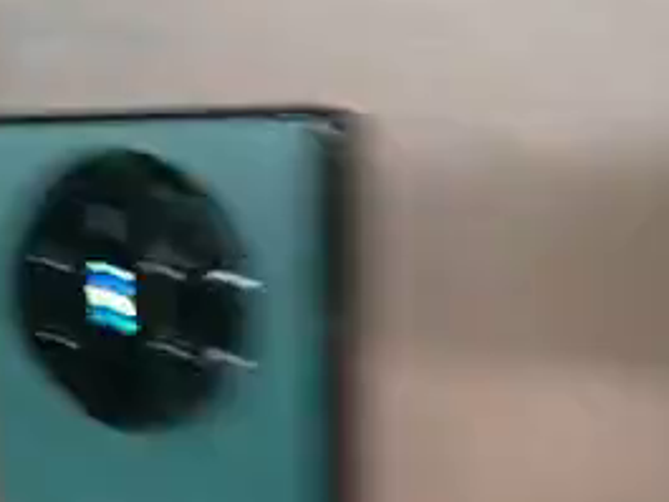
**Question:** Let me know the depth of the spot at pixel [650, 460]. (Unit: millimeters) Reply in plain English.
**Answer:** The z-distance from the camera to the spot at pixel [650, 460] is 142 mm.

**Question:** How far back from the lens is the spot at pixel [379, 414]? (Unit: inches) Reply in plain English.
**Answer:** Relative to the camera, the spot at pixel [379, 414] sits at a depth of 6.1 in.

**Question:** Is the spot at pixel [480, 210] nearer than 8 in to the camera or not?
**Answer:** Yes.

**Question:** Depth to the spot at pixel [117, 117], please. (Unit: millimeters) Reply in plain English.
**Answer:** The estimated depth of the spot at pixel [117, 117] from the camera is 166 mm.

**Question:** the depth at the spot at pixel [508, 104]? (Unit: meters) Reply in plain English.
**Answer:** Measured from the camera, the spot at pixel [508, 104] is 0.143 m away.

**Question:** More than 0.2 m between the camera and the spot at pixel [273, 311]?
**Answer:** No.

